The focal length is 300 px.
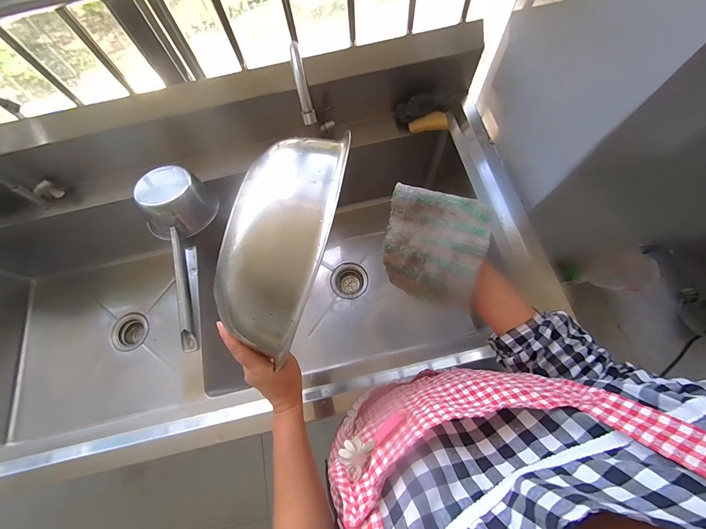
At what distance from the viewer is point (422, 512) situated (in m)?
0.21

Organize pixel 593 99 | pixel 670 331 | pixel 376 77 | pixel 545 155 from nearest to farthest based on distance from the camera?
1. pixel 593 99
2. pixel 545 155
3. pixel 376 77
4. pixel 670 331

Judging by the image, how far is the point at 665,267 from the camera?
1328mm

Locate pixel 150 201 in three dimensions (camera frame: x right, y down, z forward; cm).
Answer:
(-41.0, -12.7, 61.0)

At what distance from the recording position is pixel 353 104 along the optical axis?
0.74 meters

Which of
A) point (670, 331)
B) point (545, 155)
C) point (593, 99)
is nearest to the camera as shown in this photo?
point (593, 99)

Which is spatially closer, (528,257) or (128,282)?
(528,257)

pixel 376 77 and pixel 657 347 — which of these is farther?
pixel 657 347

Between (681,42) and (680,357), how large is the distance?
136.4 centimetres

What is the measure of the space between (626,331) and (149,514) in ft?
7.11

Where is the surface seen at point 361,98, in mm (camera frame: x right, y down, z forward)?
(22, -409, 743)

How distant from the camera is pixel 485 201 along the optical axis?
26.77 inches

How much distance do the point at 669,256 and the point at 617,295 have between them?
0.969 ft

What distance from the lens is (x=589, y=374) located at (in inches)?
13.46

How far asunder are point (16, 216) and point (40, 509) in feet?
4.04

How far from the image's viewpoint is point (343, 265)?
0.94 m

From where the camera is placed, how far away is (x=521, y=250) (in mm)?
627

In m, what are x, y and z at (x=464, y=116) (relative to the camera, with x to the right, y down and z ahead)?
(0.275, -0.367, 0.746)

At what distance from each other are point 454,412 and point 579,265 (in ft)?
3.67

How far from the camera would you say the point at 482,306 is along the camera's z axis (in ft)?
1.32

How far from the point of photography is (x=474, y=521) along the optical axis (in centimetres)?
20.5

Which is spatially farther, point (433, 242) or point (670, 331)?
point (670, 331)

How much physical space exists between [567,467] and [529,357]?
17.0 cm
